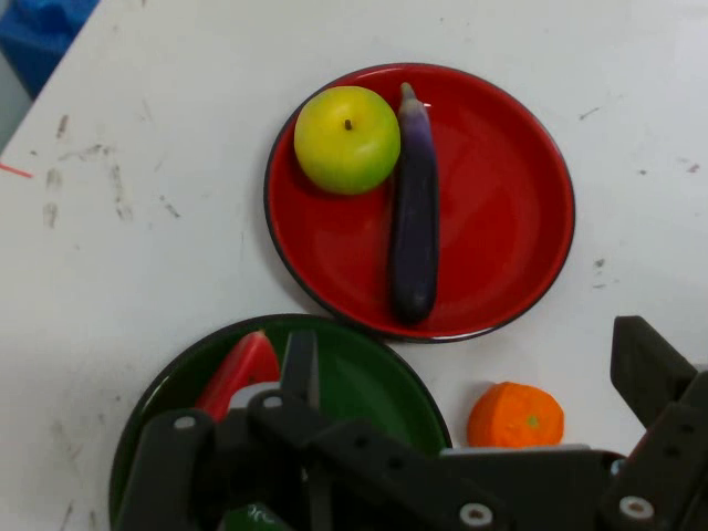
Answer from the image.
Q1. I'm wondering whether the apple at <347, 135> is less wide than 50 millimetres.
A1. No.

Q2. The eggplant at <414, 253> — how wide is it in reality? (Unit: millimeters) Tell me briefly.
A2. 33 millimetres, roughly.

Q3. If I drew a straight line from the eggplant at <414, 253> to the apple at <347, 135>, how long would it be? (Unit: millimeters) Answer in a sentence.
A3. The distance is about 101 millimetres.

